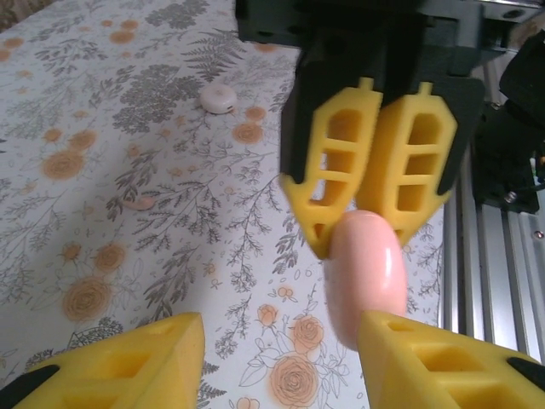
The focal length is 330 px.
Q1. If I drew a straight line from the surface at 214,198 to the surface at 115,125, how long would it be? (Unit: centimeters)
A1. 17.7

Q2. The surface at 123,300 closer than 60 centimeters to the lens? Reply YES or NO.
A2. YES.

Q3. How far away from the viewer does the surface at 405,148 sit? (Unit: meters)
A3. 0.110

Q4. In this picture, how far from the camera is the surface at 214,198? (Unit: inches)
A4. 14.5

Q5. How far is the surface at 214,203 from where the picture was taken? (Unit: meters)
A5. 0.365

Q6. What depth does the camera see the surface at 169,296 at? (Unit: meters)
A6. 0.301

